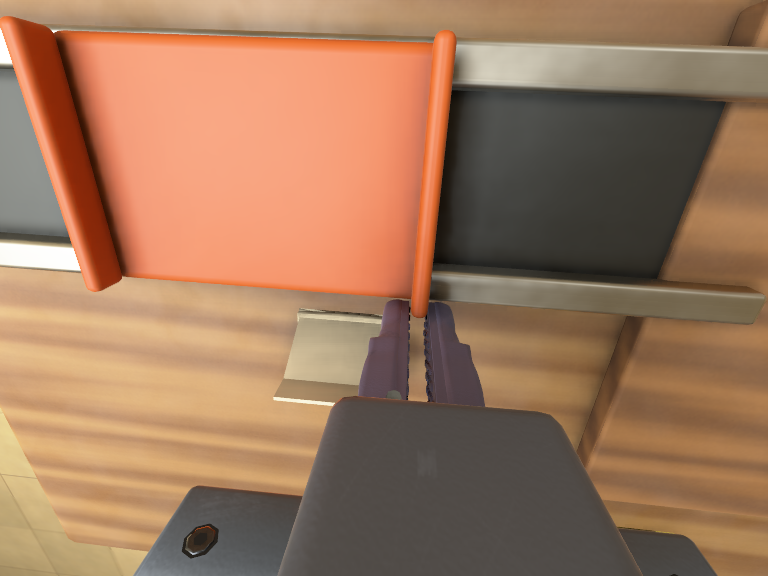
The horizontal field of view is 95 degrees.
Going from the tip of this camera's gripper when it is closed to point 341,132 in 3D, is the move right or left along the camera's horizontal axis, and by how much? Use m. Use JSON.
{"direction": "left", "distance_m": 0.032}

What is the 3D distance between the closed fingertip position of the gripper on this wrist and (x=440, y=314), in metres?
0.02

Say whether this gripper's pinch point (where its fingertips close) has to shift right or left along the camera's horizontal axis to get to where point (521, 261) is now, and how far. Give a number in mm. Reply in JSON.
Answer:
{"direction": "right", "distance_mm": 51}

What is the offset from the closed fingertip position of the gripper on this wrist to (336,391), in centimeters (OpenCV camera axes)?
(-3.9, 3.8, 0.9)

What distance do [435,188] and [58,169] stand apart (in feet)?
0.47

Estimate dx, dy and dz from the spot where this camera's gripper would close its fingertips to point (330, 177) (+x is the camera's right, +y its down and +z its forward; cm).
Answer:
(-3.7, -5.8, -2.6)

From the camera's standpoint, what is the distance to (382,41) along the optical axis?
0.12 meters

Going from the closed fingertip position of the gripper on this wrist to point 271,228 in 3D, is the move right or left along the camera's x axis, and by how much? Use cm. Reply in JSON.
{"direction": "left", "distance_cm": 6.4}

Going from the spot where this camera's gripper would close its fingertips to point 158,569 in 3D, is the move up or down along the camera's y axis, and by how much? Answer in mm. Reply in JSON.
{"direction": "down", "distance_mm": 24}

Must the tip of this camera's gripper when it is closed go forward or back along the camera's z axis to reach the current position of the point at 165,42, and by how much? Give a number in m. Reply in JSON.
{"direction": "back", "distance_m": 0.040}

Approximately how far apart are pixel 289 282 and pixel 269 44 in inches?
3.60

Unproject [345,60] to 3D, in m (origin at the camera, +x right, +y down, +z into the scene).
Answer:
(-0.014, -0.080, 0.125)

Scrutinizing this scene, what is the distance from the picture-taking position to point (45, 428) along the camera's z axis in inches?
10.58

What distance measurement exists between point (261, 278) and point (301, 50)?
92 mm

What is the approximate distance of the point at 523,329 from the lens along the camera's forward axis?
0.20m

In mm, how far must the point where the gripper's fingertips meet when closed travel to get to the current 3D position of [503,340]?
66

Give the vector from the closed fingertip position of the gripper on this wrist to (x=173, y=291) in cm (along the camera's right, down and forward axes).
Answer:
(-14.0, -1.2, 4.2)

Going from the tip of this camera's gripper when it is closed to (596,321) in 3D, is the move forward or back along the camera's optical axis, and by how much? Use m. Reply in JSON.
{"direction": "forward", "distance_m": 0.026}

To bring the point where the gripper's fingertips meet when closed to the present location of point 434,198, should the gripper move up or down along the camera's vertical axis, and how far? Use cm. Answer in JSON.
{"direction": "up", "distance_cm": 4.6}

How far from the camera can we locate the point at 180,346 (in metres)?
0.23
